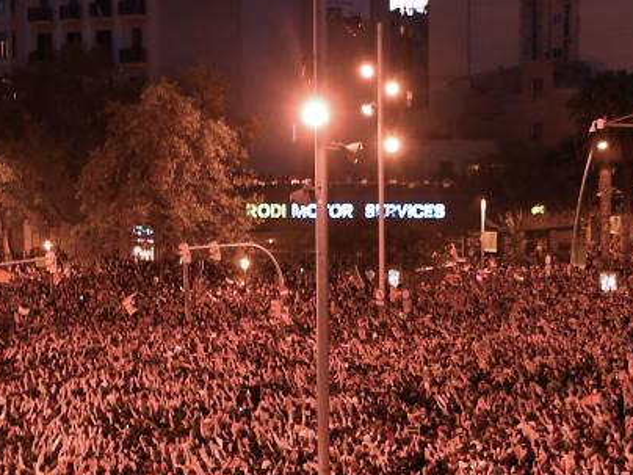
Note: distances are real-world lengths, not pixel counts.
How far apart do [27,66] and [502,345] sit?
115 ft

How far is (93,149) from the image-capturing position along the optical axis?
49357 millimetres

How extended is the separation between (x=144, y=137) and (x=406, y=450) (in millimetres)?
27670

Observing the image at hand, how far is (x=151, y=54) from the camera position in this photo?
2538 inches

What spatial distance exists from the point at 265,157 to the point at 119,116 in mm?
23281

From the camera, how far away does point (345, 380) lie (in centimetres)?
2473

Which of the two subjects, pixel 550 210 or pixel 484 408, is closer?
pixel 484 408

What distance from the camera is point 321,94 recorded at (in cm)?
1447

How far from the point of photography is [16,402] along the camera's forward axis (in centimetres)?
2270

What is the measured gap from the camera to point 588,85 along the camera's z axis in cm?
5659

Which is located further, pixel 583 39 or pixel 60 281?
pixel 583 39

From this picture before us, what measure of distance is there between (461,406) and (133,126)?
25.1 m

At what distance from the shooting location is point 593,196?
6269 centimetres

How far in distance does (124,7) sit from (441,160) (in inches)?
719

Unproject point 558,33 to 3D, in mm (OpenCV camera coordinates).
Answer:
(14652, -12328, 78585)

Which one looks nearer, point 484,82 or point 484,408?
point 484,408

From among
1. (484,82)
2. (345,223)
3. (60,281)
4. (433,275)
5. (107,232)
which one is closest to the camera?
(433,275)

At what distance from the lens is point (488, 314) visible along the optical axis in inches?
1272

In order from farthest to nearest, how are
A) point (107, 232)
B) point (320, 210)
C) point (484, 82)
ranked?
point (484, 82)
point (107, 232)
point (320, 210)

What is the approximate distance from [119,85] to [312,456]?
39058 millimetres

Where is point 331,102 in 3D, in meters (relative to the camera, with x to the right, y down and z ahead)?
(0.18, -1.60, 15.48)

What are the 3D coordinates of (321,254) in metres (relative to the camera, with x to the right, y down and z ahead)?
(0.06, 0.20, 14.90)

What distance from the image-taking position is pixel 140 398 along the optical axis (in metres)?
22.5
